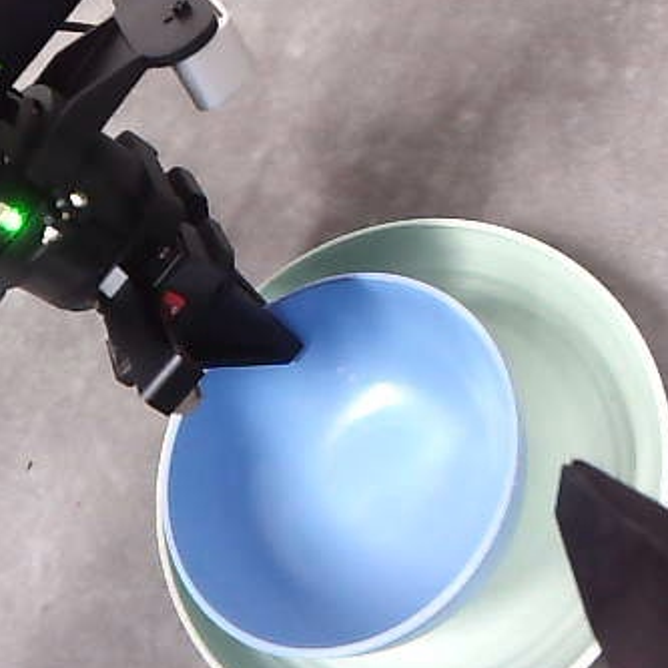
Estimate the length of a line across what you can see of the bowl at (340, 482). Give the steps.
Actual size ~ 13.2 cm
Edge pixels: (237, 639), (451, 299)
Apparent size = sqrt((451 - 237)**2 + (639 - 299)**2) = 402 px
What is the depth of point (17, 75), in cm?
26.4
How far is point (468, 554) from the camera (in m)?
0.31
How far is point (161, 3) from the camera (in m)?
0.27
